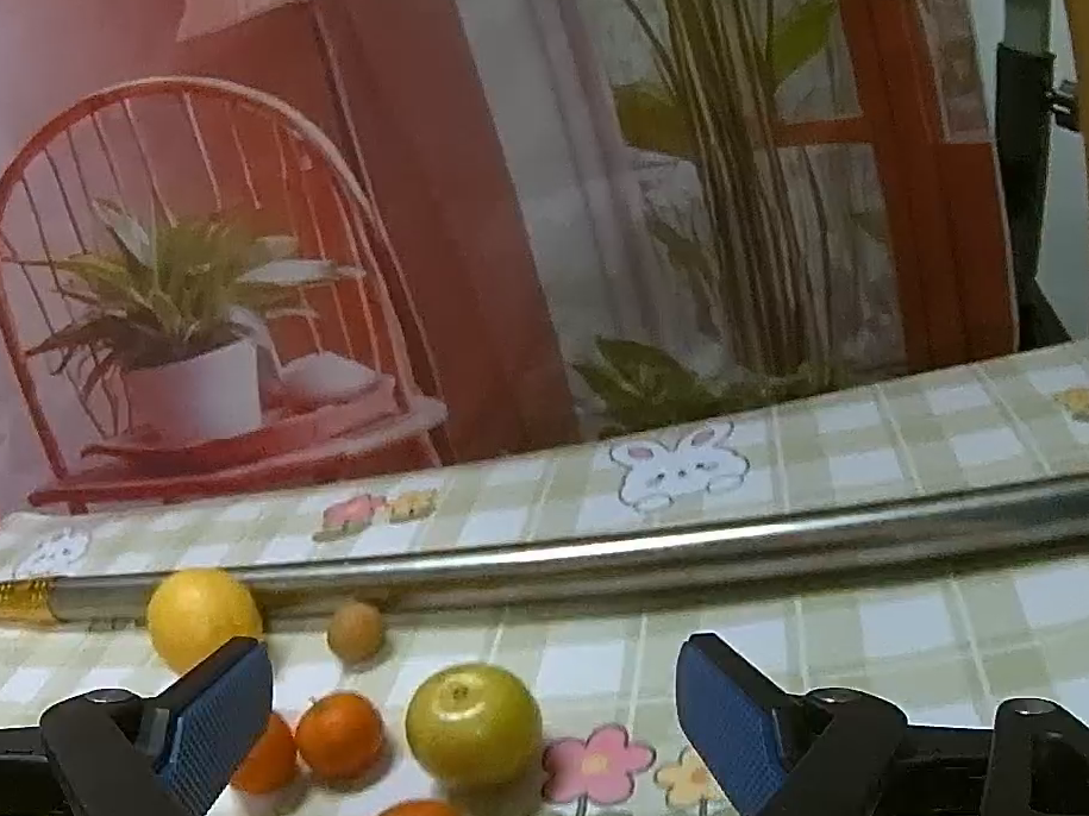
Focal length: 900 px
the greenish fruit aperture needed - 1.8 in.
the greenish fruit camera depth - 11.2 in.
